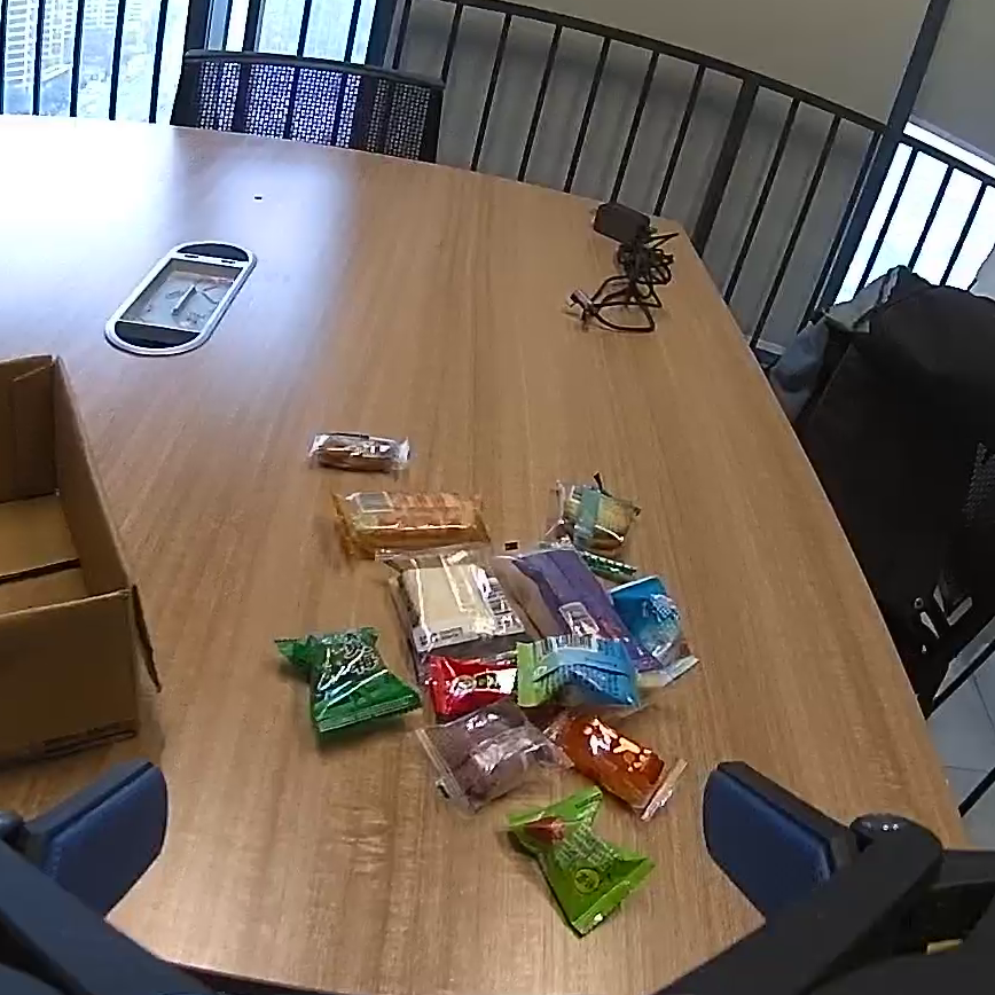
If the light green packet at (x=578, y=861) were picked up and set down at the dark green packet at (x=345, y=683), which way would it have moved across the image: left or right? left
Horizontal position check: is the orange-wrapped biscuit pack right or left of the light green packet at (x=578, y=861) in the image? left
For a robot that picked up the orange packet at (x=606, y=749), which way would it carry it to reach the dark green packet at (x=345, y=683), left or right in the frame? left
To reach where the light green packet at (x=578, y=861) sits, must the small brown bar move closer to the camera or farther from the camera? closer
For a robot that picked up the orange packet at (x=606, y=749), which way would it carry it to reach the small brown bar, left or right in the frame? left
